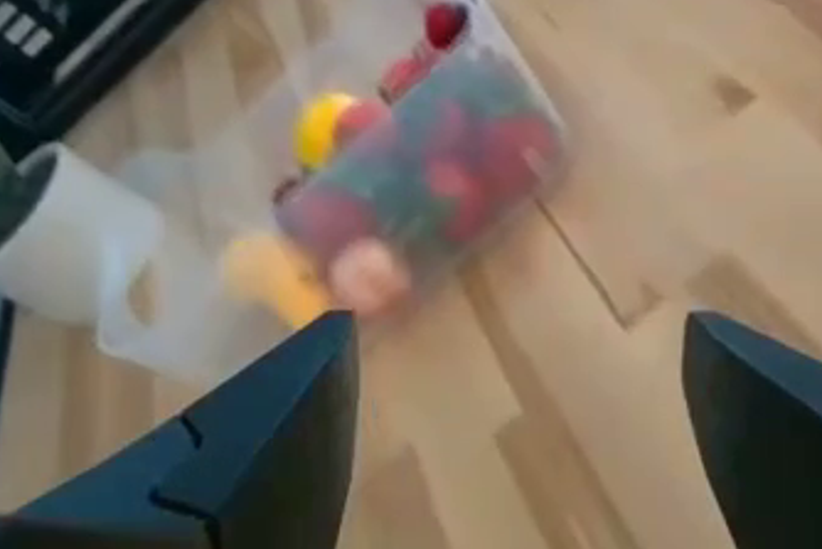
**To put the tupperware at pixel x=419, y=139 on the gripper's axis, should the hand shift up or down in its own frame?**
down

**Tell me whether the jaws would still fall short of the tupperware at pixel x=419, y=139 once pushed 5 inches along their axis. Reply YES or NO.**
YES

